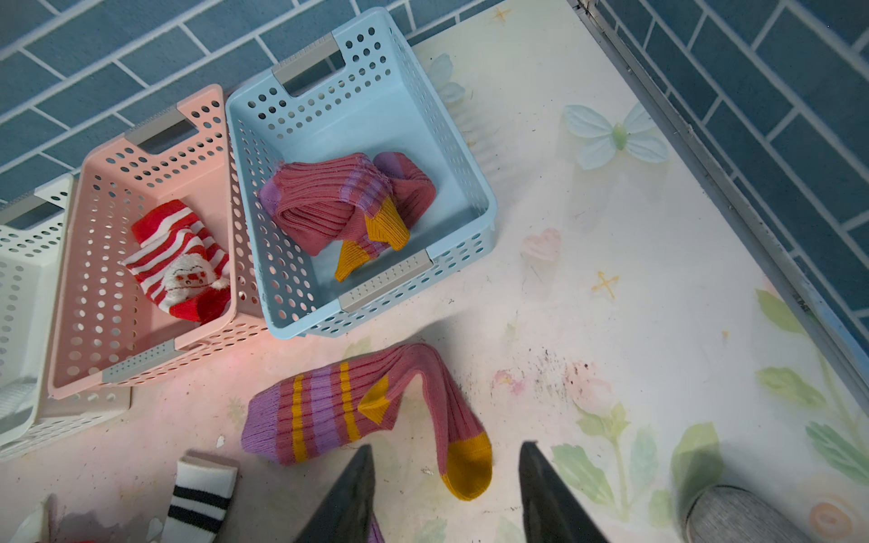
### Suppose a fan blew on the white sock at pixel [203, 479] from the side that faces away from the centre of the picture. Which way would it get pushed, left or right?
right

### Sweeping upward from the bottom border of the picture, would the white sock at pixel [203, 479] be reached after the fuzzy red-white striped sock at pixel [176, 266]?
no

